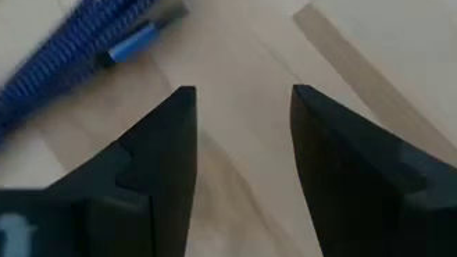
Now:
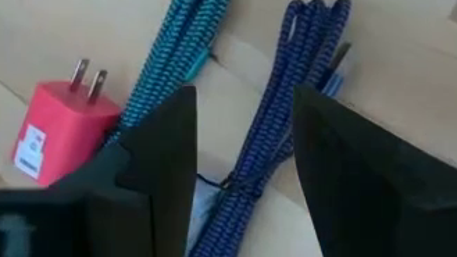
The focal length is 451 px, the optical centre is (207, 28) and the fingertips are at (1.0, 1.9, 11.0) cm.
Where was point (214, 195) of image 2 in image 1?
out of view
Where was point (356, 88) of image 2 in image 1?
[170, 51]
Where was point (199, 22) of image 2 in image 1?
out of view
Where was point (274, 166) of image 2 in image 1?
[43, 101]
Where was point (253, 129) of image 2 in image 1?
[38, 53]
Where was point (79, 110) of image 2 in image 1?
out of view
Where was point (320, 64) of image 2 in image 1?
[138, 6]
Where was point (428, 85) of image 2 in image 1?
[242, 76]
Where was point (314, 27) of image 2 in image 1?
out of view
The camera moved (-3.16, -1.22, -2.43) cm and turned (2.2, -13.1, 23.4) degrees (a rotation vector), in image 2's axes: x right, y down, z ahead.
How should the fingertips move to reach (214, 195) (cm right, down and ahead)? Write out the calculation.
Match in image 1: out of view, so can't triangulate
Depth ~ 18.5 cm
Right of the camera = (x - centre x) * depth / focal length = (214 - 207) * 18.5 / 451 = 0.3 cm
Down from the camera = (y - centre y) * depth / focal length = (195 - 28) * 18.5 / 451 = 6.9 cm
From the fingertips = (right, down, depth) - fingertips = (0.3, 6.9, 18.5) - (1.0, 1.9, 11.0) = (-0.7, 5.0, 7.5) cm
Would closing now pinch that exact spot? no
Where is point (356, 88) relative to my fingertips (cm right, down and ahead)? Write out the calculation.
Match in image 1: (170, 51)
Lens distortion: small
With the camera's turn undone = (170, 51) rotated by (-2.2, 13.1, -23.4) degrees = (287, 60)
Disparity in x = 287 - 356 = -69 px
Pixels from centre = 287 - 207 = 80 px
Depth = (focal length * move right - pixels from centre * move ahead) / disparity = (451 * (-3.16) - 80 * (-2.43)) / (-69) = (-1425.16 - (-194.4)) / (-69) = -1230.76 / (-69) = 17.8 cm
Right of the camera = (x - centre x) * depth / focal length = (356 - 207) * 17.8 / 451 = 5.9 cm
Down from the camera = (y - centre y) * depth / focal length = (88 - 28) * 17.8 / 451 = 2.4 cm
From the fingertips = (right, down, depth) - fingertips = (5.9, 2.4, 17.8) - (1.0, 1.9, 11.0) = (4.9, 0.5, 6.8) cm
Would closing now pinch that exact spot? no
